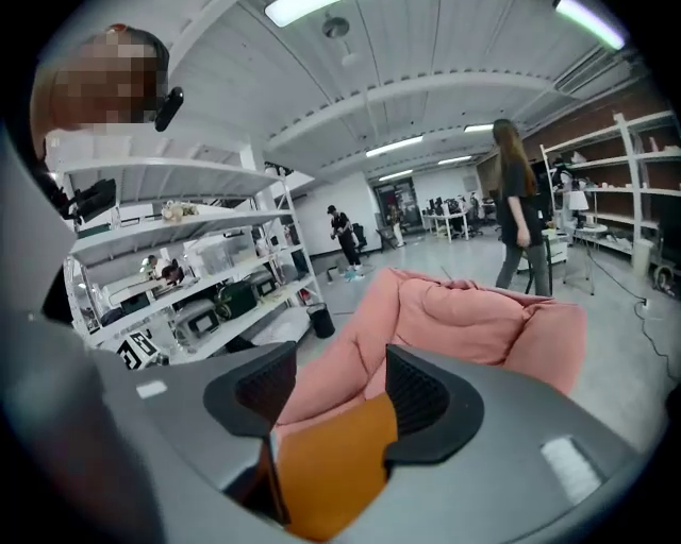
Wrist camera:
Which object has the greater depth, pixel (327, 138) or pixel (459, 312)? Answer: Pixel (327, 138) sits farther back.
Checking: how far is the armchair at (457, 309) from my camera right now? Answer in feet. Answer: The depth is 1.1 ft.
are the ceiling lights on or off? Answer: the ceiling lights are on.
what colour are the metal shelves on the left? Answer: the shelves on the left are white.
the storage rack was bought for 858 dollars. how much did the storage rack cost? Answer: 858 dollars
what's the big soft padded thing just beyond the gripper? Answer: it's an armchair.
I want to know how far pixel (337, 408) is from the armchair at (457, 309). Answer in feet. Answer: Around 1.8 ft.
